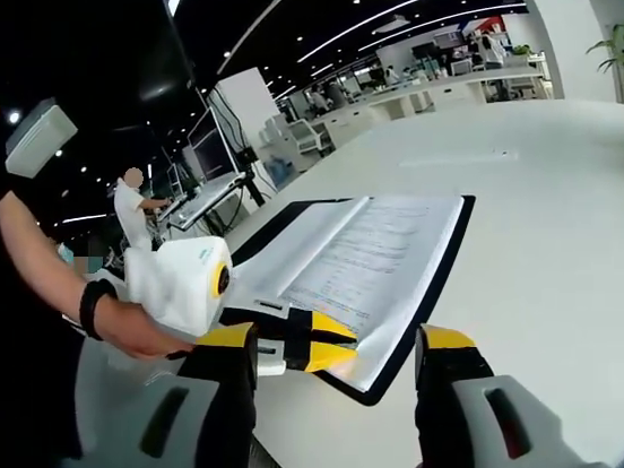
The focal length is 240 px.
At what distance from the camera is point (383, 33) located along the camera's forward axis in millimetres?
4006

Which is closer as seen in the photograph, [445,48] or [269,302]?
[269,302]

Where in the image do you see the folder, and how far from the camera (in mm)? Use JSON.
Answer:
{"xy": [430, 277], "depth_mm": 229}

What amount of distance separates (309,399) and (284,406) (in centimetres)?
2.8

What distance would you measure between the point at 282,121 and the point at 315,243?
12.793 ft

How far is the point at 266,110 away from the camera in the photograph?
4.303 metres

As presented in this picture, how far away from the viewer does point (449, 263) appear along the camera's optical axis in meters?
0.234

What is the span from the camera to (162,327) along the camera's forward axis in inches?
5.79

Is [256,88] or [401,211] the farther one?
[256,88]

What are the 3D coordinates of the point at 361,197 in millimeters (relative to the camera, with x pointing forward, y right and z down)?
(488, 103, -77)

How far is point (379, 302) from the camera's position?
23.4 centimetres

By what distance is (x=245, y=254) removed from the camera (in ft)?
1.729

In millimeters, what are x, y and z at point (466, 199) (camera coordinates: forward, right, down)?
(305, 233, -51)

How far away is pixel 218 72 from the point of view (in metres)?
3.740

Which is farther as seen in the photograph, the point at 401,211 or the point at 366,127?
the point at 366,127

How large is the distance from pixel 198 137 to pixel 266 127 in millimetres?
3543

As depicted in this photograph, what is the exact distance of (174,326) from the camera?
14.0 centimetres

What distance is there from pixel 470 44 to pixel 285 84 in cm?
414.9
